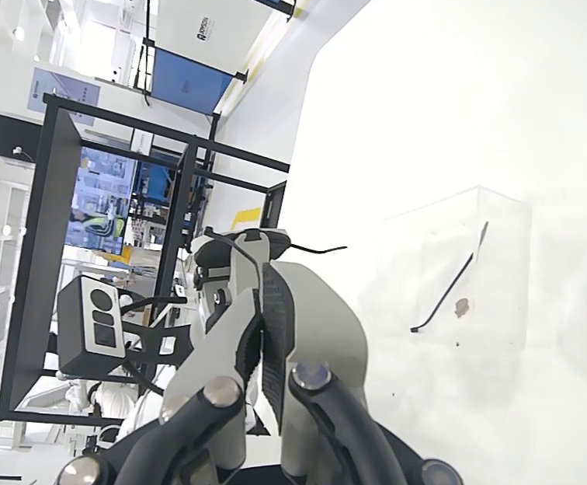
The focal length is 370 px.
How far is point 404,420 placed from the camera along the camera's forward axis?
29.9 centimetres

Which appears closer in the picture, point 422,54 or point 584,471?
point 584,471

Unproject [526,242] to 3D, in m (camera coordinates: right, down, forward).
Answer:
(0.145, 0.000, 0.239)

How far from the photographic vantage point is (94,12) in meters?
3.684

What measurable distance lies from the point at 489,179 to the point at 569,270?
89 mm

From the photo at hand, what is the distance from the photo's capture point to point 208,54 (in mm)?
3146

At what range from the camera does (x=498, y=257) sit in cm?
25.5

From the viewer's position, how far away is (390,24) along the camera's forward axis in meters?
0.446

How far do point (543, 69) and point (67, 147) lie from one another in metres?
0.912

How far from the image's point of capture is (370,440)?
69 mm

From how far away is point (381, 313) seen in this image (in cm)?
35.4

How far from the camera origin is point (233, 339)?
10.0 centimetres

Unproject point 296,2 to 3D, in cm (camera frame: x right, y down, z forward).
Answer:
(0.9, -163.5, 254.9)

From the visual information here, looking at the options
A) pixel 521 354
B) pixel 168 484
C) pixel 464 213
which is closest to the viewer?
pixel 168 484

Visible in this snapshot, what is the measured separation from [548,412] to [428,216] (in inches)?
6.69

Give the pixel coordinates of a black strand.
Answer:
[324, 251]

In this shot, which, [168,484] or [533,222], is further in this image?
[533,222]

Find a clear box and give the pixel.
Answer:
(471,262)

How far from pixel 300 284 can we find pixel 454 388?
0.703ft
